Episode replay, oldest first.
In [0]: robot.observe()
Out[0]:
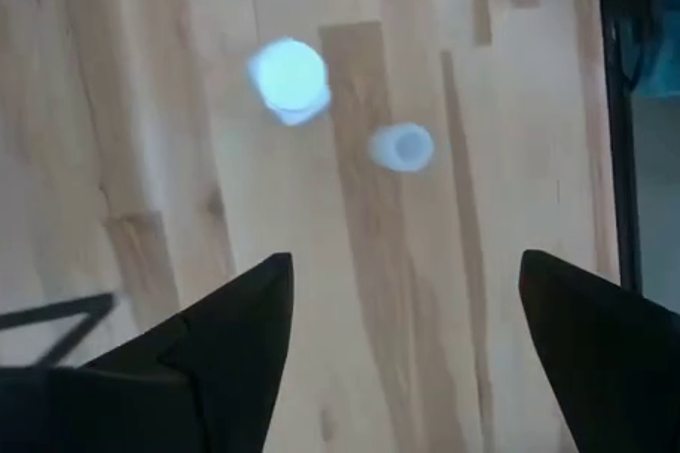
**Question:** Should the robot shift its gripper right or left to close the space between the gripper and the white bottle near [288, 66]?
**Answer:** left

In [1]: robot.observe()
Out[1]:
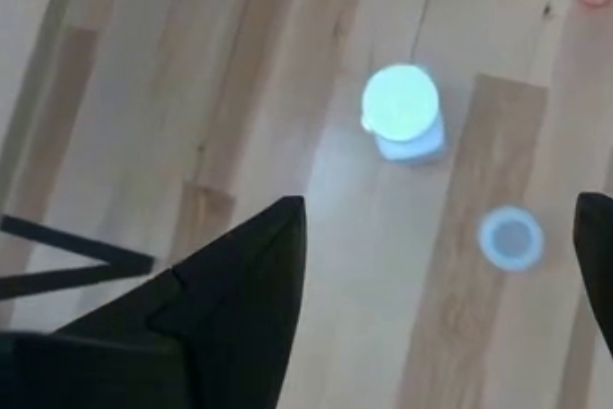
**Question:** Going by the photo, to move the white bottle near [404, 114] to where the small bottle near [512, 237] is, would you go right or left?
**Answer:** right

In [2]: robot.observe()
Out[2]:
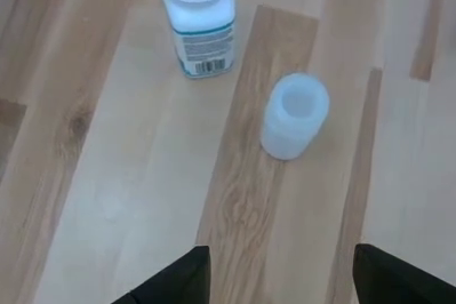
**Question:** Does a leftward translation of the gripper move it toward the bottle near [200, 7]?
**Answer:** yes

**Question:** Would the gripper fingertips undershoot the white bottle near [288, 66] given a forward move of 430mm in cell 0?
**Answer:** no

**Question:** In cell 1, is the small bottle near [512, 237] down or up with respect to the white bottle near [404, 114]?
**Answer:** down

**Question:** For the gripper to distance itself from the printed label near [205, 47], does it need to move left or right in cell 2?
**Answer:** right

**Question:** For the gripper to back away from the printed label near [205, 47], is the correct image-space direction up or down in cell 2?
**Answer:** down

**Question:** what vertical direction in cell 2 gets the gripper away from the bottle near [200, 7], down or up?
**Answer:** down

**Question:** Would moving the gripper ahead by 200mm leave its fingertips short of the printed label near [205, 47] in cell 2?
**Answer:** no

